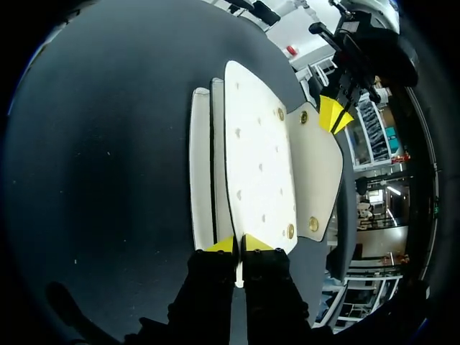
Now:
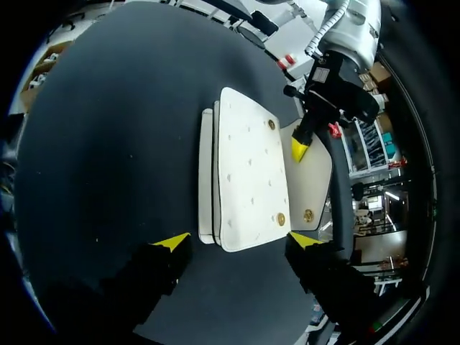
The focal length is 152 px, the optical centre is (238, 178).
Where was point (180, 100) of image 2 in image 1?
[172, 82]
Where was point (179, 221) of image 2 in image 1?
[171, 235]
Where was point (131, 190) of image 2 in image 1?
[107, 198]
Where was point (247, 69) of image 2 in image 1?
[251, 52]
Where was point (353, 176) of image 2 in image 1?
[356, 169]
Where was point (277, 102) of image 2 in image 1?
[284, 90]
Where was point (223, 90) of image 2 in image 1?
[228, 64]
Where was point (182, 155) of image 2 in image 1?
[173, 150]
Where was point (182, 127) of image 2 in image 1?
[173, 114]
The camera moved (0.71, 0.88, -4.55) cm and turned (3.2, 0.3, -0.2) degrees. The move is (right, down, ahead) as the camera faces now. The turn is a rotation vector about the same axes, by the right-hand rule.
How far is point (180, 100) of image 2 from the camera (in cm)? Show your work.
In image 1: (172, 82)
Lens distortion: too large to triangulate
Depth by eye ≈ 19.2 cm
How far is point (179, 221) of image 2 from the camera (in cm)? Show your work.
In image 1: (171, 235)
Lens distortion: too large to triangulate
Depth by eye ≈ 16.5 cm
